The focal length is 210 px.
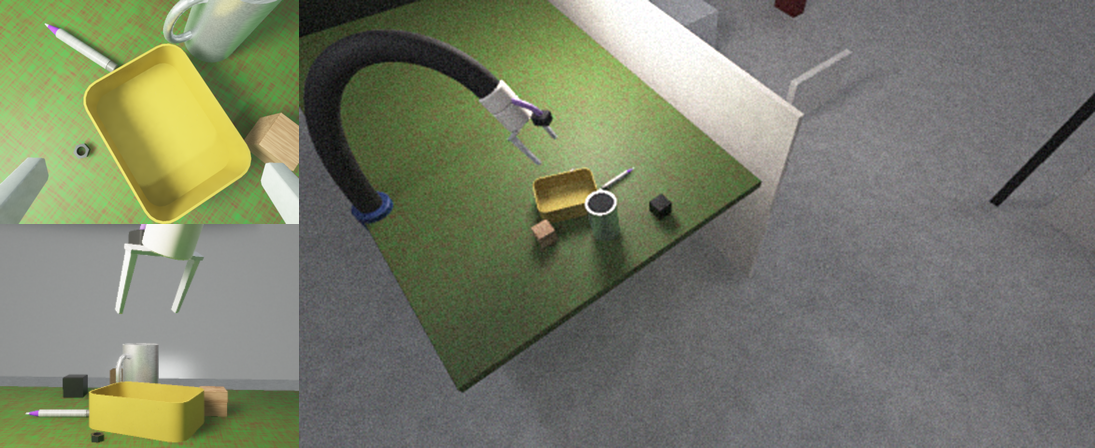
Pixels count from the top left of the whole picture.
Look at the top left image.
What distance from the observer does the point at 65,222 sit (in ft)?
0.788

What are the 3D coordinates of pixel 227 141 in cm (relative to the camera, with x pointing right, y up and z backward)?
(9.0, -3.4, -24.4)

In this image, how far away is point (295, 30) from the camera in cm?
28.4

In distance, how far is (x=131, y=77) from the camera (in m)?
0.261

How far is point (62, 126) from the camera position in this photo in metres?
0.257

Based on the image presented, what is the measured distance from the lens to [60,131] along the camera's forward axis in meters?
0.256

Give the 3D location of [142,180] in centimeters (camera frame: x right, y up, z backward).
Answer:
(-0.8, -8.0, -24.6)

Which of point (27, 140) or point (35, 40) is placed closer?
point (27, 140)

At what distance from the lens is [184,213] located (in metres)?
0.196

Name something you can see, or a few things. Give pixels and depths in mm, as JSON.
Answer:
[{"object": "bin", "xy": [166, 132], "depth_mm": 256}, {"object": "mug", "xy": [216, 25], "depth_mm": 199}, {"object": "marker", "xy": [83, 48], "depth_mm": 260}, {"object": "nut", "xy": [77, 150], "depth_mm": 247}, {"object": "block", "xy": [275, 140], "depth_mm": 217}]

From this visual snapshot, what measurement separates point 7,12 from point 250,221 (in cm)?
40.3

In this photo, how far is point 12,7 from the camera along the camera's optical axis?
0.281 m

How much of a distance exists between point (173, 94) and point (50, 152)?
0.541ft

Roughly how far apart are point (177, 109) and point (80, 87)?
0.411 ft

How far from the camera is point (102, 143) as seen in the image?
0.255 m

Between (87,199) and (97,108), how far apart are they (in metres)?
0.106
